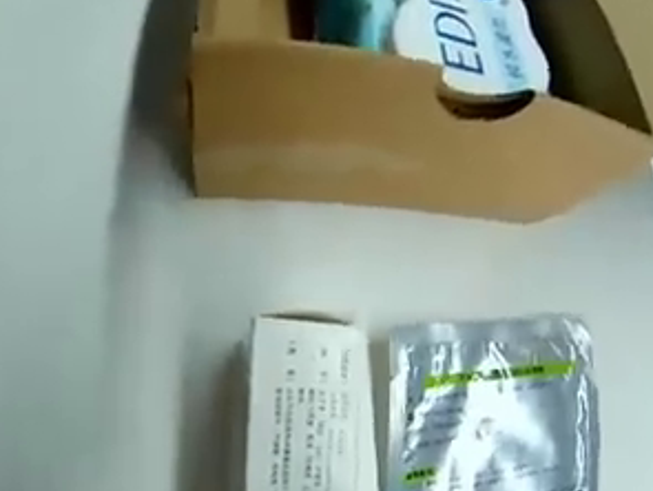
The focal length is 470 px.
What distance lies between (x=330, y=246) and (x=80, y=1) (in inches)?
7.50

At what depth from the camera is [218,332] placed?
0.551 ft

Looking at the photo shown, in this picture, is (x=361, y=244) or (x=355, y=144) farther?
(x=361, y=244)

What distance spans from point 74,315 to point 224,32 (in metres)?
0.15

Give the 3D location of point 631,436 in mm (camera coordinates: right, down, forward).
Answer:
(173, 95, 201)

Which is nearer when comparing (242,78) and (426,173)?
(242,78)

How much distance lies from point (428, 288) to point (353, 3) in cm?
12.2

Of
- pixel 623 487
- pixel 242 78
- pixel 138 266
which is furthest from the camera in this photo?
pixel 623 487

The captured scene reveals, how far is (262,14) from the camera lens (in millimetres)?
218

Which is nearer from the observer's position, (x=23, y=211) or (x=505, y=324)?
(x=23, y=211)

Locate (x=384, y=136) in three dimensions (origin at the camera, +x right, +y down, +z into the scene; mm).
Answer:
(18, -33, 138)

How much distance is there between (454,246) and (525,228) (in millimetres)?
45

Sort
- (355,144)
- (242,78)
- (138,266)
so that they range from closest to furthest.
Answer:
(242,78) → (355,144) → (138,266)

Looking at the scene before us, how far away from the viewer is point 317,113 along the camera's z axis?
12.7 cm

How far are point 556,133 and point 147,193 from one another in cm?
15.2

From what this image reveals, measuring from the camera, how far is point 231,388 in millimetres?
162

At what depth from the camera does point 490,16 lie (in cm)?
17.0

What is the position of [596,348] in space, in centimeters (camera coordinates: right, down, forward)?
(14.2, 4.7, 20.9)

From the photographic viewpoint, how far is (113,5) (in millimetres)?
206

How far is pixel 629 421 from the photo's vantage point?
203 mm

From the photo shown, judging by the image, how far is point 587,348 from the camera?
0.21 m

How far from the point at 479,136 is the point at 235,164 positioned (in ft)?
0.26

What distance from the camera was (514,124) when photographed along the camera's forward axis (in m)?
0.13
